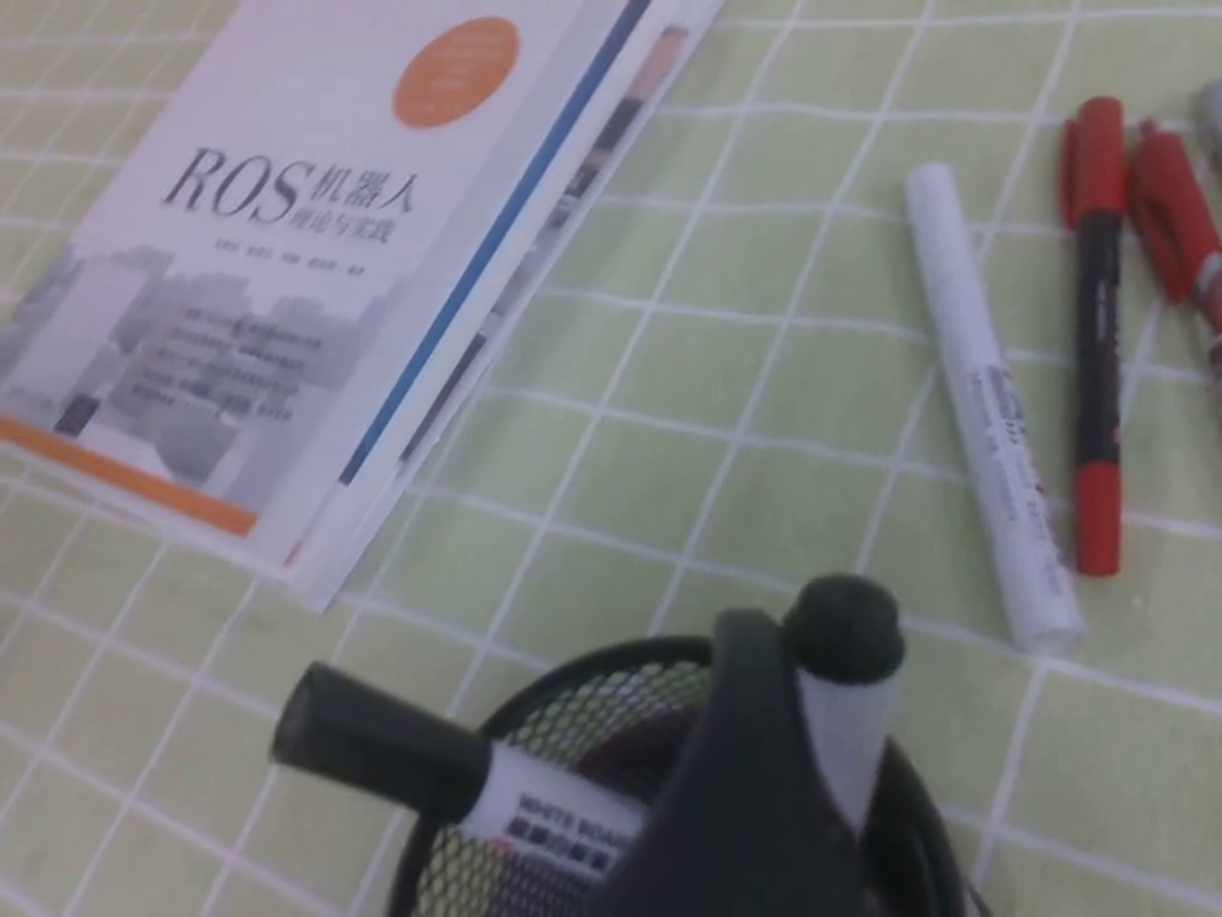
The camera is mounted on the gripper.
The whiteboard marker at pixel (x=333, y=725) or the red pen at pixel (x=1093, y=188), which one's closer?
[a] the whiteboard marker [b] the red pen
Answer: [a] the whiteboard marker
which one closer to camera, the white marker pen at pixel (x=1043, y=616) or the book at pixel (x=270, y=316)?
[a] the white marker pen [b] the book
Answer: [a] the white marker pen
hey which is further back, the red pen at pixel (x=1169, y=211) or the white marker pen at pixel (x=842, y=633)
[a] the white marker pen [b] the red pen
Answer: [b] the red pen
